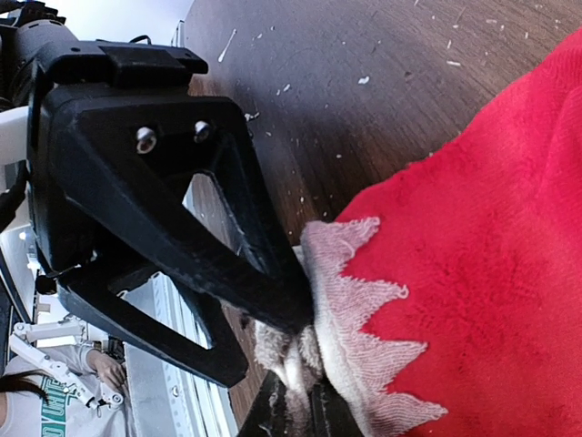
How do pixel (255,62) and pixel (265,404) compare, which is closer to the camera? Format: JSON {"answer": "pixel (265,404)"}
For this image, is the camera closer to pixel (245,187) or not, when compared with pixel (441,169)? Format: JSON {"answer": false}
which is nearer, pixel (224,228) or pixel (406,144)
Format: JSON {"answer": "pixel (406,144)"}
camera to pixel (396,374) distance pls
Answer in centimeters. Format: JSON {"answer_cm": 6.0}
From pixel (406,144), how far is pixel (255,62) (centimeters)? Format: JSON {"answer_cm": 11.5}
